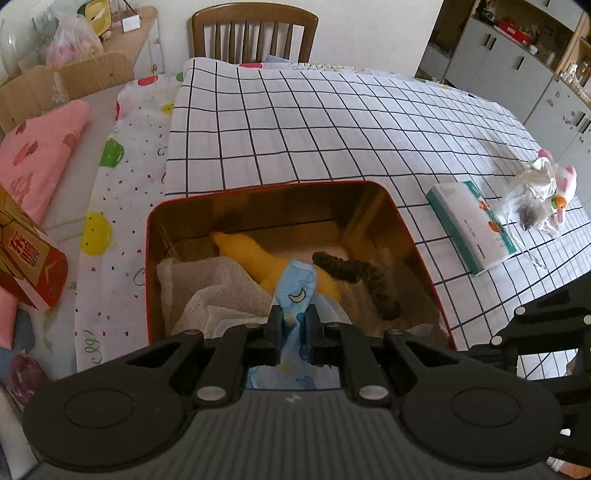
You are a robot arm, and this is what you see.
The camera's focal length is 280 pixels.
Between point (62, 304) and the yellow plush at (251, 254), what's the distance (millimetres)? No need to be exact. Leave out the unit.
188

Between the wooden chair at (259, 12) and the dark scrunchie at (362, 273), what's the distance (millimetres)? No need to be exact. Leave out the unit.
1005

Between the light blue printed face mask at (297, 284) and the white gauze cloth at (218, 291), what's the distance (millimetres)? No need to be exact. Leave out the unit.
47

